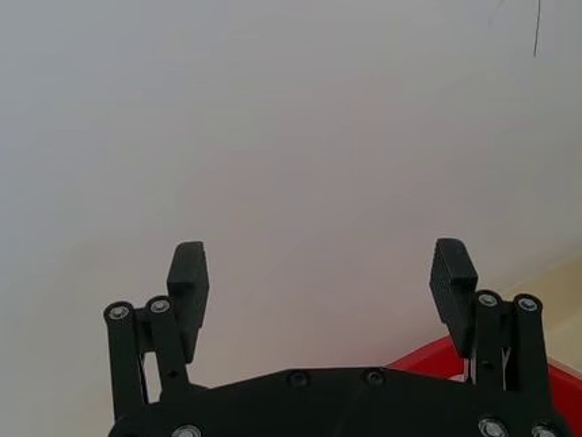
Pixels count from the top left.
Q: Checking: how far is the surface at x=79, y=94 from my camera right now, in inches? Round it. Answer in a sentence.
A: Relative to the camera, the surface at x=79, y=94 sits at a depth of 14 in.
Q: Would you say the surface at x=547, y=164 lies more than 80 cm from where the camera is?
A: No
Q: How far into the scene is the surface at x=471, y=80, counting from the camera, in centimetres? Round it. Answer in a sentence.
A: The surface at x=471, y=80 appears at a camera distance of 51 cm.
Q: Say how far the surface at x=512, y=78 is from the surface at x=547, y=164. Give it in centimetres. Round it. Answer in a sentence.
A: The vector from the surface at x=512, y=78 to the surface at x=547, y=164 has a length of 13 cm.
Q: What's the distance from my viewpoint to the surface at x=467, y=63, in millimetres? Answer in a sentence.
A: The estimated depth of the surface at x=467, y=63 from the camera is 503 mm.
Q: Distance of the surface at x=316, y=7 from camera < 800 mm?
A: Yes
